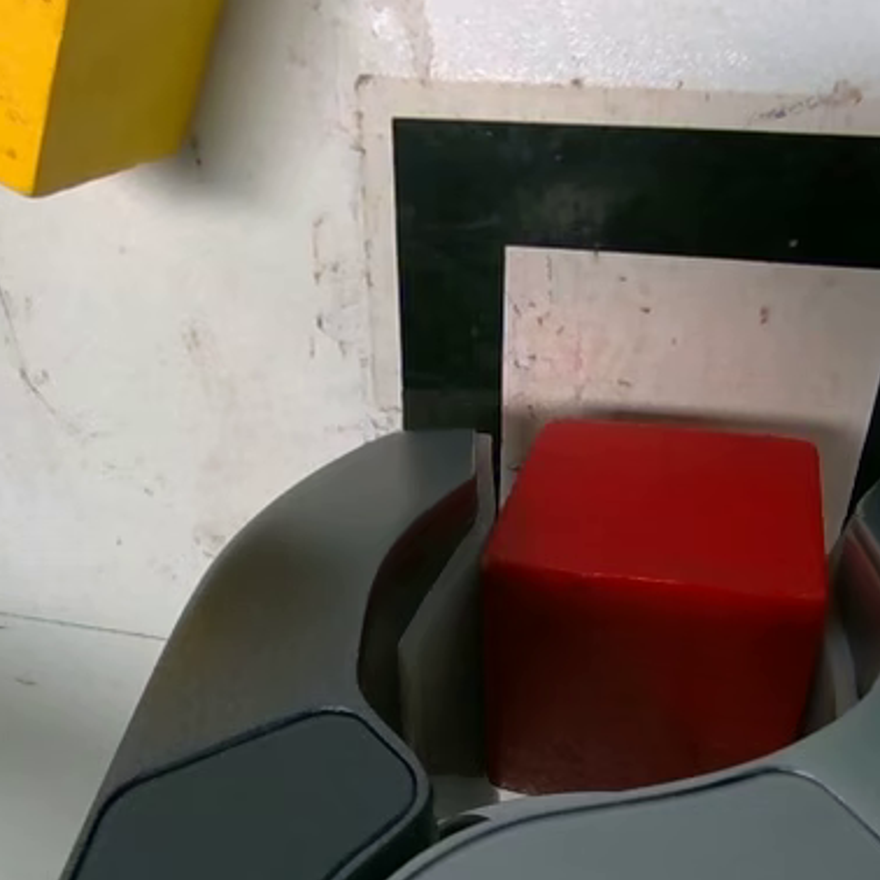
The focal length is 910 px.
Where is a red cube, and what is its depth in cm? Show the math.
Pixel: (653, 571)
Opposite edges: (485, 607), (825, 607)
Size in pixels = 825 - 485 = 340 px
Real size ≈ 3.9 cm
Depth = focal length * real size / size in pixels = 910 * 3.9 / 340 = 10.4 cm
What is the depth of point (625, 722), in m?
0.12
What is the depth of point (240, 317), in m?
0.16
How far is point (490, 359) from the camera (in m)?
0.16
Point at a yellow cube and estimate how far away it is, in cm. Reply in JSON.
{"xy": [47, 89], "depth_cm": 10.8}
